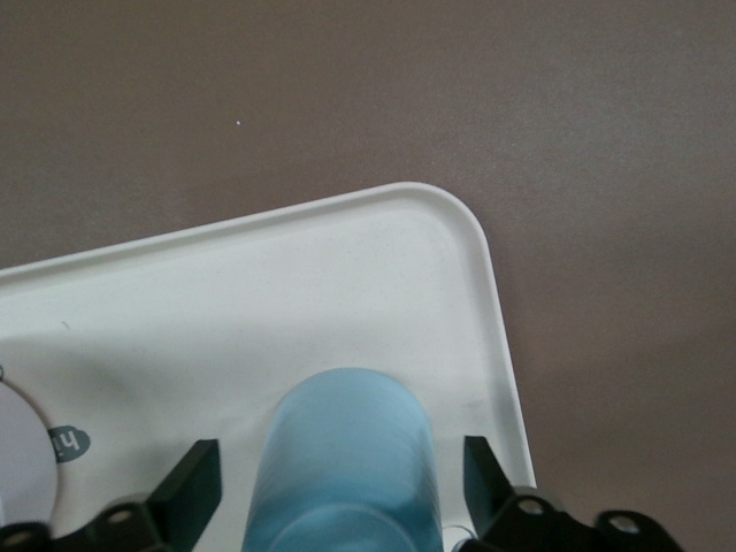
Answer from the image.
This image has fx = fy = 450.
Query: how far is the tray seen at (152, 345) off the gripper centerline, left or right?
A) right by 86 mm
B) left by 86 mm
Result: B)
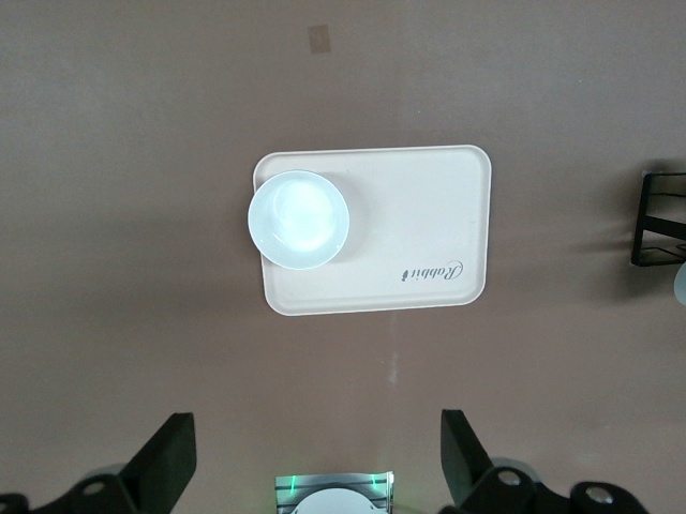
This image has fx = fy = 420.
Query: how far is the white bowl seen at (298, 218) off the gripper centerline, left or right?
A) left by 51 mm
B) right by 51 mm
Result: A)
